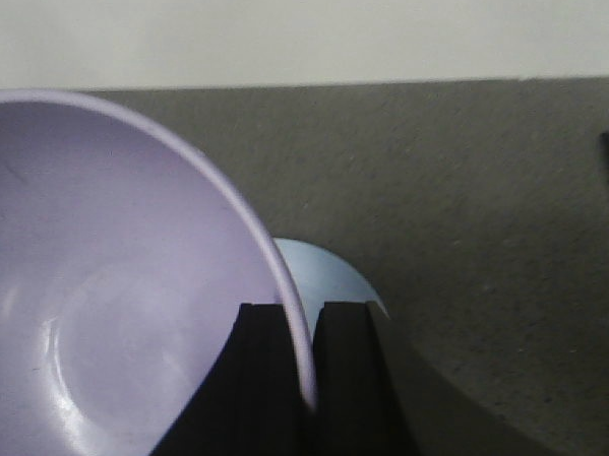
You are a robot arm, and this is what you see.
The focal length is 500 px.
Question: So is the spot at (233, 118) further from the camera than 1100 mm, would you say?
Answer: no

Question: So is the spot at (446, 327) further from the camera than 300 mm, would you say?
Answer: yes

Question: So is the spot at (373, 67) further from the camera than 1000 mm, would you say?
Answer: no

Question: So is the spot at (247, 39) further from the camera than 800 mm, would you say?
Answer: no

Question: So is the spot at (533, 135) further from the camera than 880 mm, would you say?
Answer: no

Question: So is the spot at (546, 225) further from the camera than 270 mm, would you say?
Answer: yes

